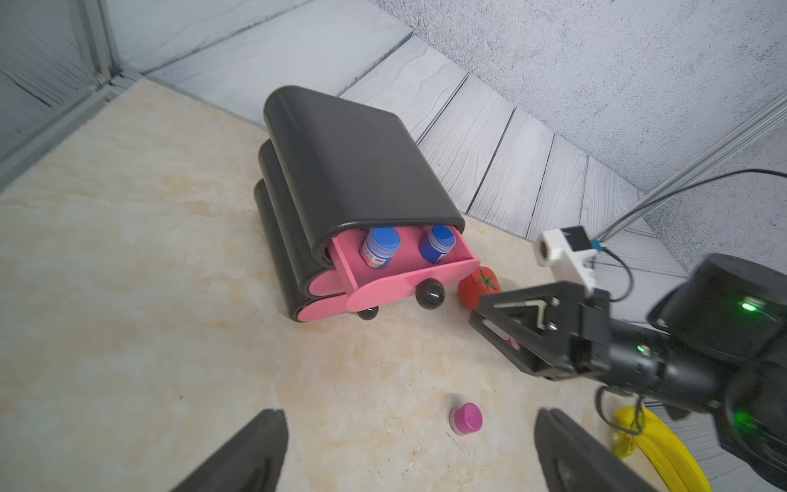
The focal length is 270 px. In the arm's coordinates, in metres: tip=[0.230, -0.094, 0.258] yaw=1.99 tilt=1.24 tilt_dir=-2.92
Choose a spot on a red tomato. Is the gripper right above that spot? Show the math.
Red tomato: pixel (479, 284)
Where the gripper would land: (272, 476)
Error right in the picture ≈ 0.255 m
Error up in the picture ≈ 0.255 m
Picture right, in the arm's axes = (cos(yaw), sin(yaw)) = (cos(1.99), sin(1.99)) = (-0.407, 0.913)
Picture up, in the arm's axes = (-sin(yaw), cos(yaw)) = (-0.913, -0.407)
Move = error right × picture right + error up × picture up = 0.255 × (-0.407, 0.913) + 0.255 × (-0.913, -0.407) = (-0.337, 0.129) m
New position = tip + move = (0.230, -0.094) + (-0.337, 0.129) = (-0.107, 0.035) m
Distance to move = √((-0.337)² + 0.129²) = 0.361 m
Lined up (within 0.02 m)? 0.361 ≥ 0.02, so no
